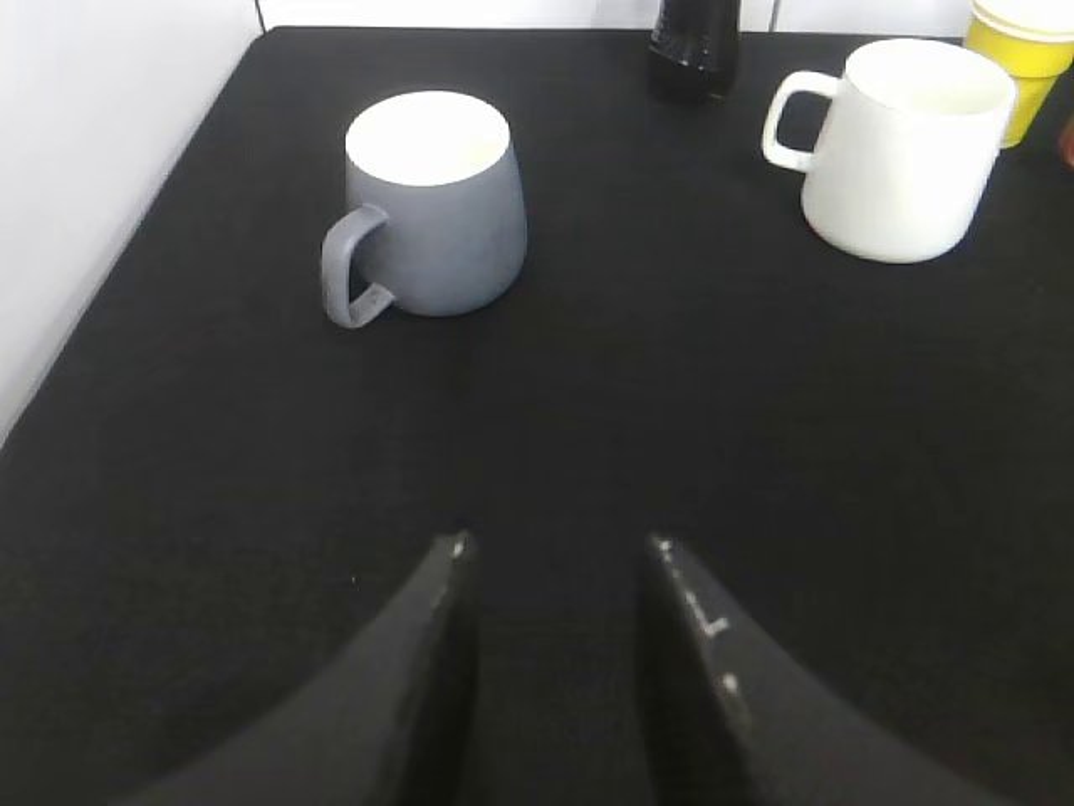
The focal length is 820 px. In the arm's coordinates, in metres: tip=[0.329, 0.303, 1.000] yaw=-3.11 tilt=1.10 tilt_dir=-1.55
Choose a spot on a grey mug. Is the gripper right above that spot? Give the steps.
Grey mug: at (432, 205)
Going straight down, the gripper lands: below the picture
Error right in the picture ~ -0.047 m
Error up in the picture ~ 0.235 m
Picture right, in the arm's axes = (cos(yaw), sin(yaw)) = (cos(-3.11), sin(-3.11)) = (-1.000, -0.032)
Picture up, in the arm's axes = (-sin(yaw), cos(yaw)) = (0.032, -1.000)
Move = error right * picture right + error up * picture up = -0.047 * (-1.000, -0.032) + 0.235 * (0.032, -1.000) = (0.055, -0.233) m
Target = tip + move = (0.329, 0.303) + (0.055, -0.233) = (0.384, 0.070) m
Length of the move = sqrt(0.055**2 + (-0.233)**2) = 0.239 m
Lined up (within 0.02 m)? 0.239 >= 0.02, so no
